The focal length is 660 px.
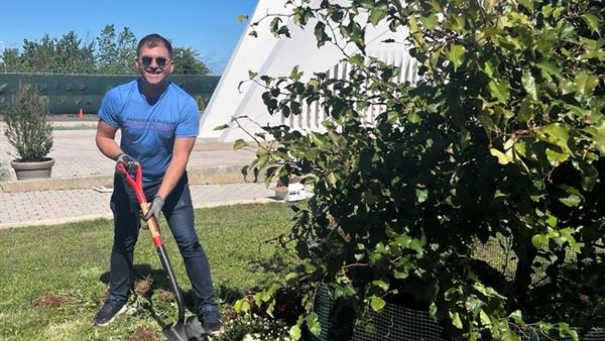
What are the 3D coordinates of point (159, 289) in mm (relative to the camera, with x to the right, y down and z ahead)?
(-1065, 884, 4914)

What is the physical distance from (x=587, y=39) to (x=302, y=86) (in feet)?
4.12

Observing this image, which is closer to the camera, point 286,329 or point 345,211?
point 345,211

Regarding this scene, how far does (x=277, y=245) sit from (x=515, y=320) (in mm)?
1458

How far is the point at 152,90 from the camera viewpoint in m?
3.88

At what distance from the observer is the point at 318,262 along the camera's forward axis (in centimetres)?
266

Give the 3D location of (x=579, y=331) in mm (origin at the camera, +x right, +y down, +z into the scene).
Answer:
(1072, 621, 2555)

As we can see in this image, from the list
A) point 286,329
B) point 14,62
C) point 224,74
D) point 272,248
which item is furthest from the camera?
point 14,62

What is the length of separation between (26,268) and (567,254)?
458 cm

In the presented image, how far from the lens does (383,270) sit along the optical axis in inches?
97.5

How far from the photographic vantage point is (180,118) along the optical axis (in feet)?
12.7

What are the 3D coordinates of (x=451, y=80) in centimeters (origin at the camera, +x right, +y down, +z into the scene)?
(45, -28, 202)

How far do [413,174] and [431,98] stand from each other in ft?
1.20

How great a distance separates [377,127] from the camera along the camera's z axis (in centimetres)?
286

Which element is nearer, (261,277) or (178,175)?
(178,175)

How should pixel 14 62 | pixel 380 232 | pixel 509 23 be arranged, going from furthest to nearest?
1. pixel 14 62
2. pixel 380 232
3. pixel 509 23

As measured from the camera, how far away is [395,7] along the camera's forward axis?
7.63 ft

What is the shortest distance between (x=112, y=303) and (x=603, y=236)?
120 inches

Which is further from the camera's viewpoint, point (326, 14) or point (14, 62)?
point (14, 62)

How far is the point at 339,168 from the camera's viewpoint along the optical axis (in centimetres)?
259

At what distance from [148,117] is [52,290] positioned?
1.92 metres

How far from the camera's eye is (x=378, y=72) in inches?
124

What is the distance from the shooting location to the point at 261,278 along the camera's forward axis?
5141 mm
